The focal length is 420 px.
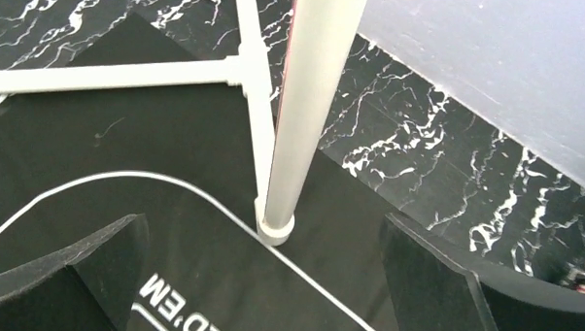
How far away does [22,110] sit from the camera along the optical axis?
45.7 cm

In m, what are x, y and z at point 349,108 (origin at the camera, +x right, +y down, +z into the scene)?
(0.067, -0.069, 0.511)

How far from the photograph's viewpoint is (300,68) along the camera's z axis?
0.18 metres

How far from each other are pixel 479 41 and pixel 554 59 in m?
0.07

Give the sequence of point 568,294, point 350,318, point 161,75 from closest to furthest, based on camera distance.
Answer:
1. point 568,294
2. point 350,318
3. point 161,75

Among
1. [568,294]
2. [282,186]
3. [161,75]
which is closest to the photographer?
[568,294]

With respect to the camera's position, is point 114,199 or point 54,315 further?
point 114,199

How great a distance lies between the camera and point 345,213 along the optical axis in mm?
455

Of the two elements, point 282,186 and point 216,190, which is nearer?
point 282,186

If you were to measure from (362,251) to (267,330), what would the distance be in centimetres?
12.5

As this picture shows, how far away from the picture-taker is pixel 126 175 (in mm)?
442

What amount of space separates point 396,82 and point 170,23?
296 millimetres

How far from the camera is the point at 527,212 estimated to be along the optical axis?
1.587ft

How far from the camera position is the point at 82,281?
9.9 centimetres

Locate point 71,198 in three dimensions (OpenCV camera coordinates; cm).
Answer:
(-23.1, 3.4, 42.5)

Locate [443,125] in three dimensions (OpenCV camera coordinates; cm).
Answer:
(18.1, -4.8, 51.7)

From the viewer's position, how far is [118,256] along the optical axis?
12.2cm

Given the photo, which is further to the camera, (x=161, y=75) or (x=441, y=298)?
(x=161, y=75)

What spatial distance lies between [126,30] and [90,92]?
98mm

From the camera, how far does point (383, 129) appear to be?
505 millimetres

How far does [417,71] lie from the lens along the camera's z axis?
545 mm

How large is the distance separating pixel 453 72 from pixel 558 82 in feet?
0.36

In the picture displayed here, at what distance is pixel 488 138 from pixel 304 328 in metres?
0.31
